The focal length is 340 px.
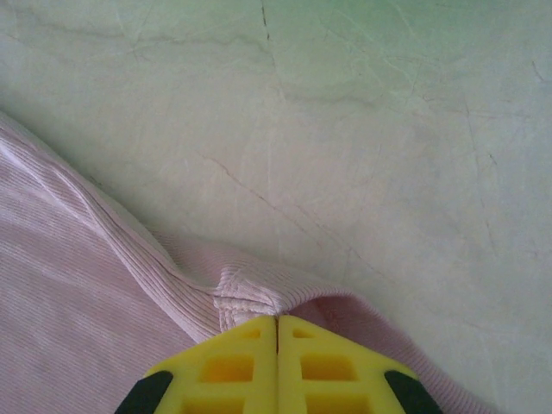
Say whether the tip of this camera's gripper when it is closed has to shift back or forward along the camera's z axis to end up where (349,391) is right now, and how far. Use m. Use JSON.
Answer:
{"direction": "back", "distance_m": 0.035}

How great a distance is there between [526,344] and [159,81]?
19.7 cm

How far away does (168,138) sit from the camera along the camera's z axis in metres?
0.164

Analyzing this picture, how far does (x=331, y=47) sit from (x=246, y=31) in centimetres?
4.2

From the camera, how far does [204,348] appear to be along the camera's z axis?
0.072 metres

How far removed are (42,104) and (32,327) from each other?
0.373 ft

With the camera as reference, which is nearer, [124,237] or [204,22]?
[124,237]

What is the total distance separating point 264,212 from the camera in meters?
0.153

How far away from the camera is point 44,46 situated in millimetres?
182

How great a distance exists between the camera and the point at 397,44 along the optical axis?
151mm

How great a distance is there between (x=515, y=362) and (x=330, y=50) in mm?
151

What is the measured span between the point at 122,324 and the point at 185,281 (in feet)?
0.143

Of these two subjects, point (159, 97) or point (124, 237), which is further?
point (159, 97)

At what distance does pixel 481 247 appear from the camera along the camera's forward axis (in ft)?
0.448

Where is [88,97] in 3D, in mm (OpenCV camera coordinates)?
(-95, -58, 174)

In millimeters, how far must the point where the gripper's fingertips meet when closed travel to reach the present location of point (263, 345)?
20

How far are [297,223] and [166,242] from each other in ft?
0.199

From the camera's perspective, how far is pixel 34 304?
16.3cm

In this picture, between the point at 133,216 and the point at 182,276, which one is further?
the point at 133,216

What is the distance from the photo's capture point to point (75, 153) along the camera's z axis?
0.172 metres

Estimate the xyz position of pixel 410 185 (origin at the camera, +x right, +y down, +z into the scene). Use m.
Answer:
(0.059, -0.009, 0.144)

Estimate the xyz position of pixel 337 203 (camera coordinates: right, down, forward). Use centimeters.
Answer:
(2.9, -0.2, 14.8)

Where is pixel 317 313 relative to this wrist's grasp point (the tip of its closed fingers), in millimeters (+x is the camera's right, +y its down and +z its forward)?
(16, 6, 38)

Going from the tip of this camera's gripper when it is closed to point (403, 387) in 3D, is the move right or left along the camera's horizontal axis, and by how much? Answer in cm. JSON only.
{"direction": "right", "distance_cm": 2.1}

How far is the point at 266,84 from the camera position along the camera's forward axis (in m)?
0.159
